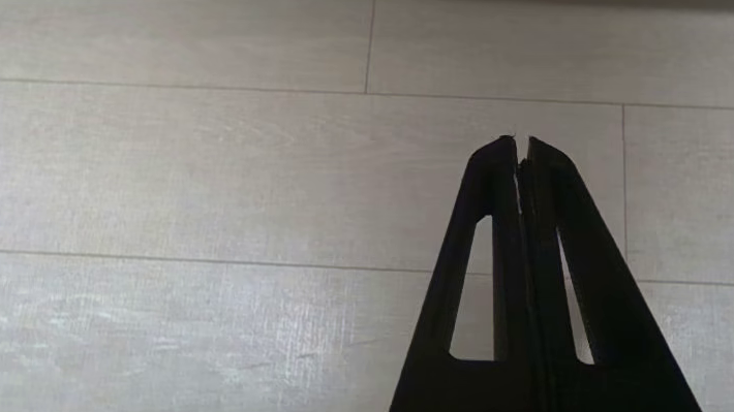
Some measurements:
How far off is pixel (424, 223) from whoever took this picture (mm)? 723 millimetres
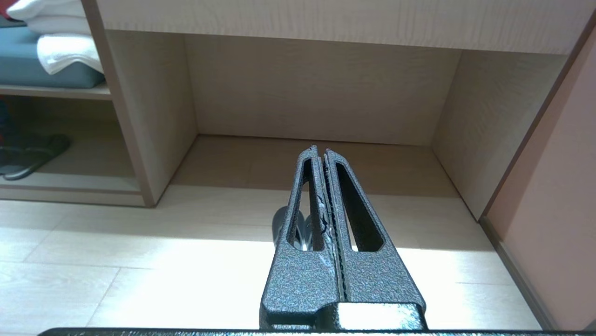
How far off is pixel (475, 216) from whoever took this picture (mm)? 1110 millimetres
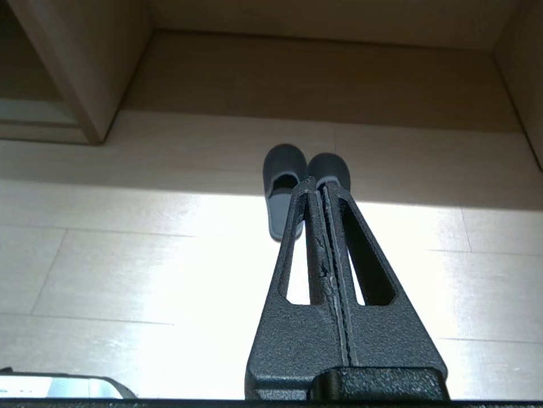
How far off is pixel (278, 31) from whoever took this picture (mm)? 1226 millimetres
